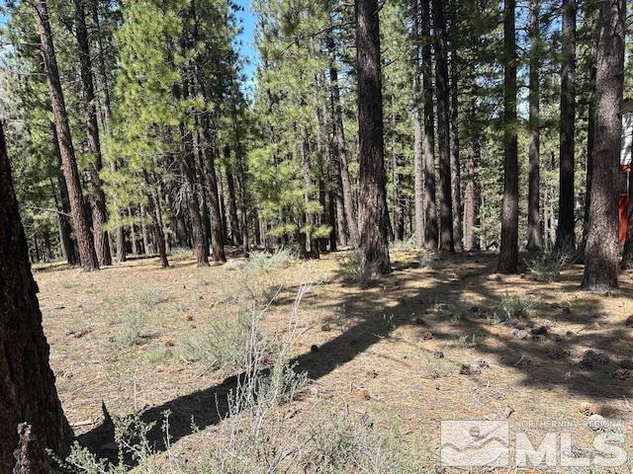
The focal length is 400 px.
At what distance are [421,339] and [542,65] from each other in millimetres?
5819

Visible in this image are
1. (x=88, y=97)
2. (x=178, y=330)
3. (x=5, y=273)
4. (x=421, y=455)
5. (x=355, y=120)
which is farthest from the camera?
(x=355, y=120)

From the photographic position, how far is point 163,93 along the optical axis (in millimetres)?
11250

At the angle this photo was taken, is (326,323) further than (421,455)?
Yes

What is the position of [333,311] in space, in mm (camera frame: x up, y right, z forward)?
(-1177, 273, 6277)

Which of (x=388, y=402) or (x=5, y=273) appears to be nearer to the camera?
(x=5, y=273)

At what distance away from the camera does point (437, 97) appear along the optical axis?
1216 cm

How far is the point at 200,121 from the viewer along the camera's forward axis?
12766 millimetres

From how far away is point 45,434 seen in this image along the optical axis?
229 centimetres

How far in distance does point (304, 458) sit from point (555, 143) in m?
30.3

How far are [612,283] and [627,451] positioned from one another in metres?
4.48

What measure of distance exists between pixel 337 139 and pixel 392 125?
8.00 meters

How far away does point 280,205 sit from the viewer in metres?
12.3

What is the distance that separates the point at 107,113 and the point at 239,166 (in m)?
5.68

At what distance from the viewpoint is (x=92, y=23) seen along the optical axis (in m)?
16.7

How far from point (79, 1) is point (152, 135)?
20.4 ft

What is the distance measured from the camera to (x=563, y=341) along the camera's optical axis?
15.7 feet

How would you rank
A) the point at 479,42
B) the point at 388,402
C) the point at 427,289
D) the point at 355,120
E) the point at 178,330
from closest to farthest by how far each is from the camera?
the point at 388,402, the point at 178,330, the point at 427,289, the point at 479,42, the point at 355,120

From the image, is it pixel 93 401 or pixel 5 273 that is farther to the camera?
pixel 93 401

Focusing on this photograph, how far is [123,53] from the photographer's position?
1105 cm

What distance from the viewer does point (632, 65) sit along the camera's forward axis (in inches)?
370

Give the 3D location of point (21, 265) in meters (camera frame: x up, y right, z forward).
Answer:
(-0.16, -1.64, 2.21)

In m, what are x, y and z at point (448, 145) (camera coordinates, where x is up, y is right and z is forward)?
(2.80, 4.04, 12.20)
